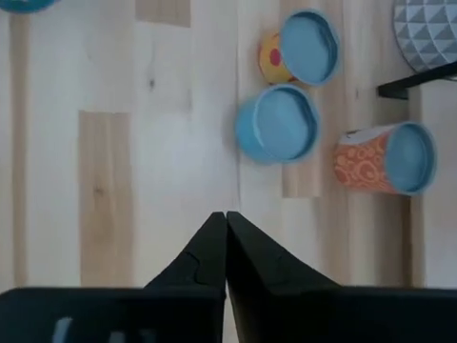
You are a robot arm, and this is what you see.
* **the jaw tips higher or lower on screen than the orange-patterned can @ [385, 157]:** Lower.
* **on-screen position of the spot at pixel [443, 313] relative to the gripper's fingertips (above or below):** Below.
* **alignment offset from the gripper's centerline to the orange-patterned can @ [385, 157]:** Right: 15 cm, down: 2 cm.
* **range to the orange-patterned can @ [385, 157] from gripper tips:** 21 cm.
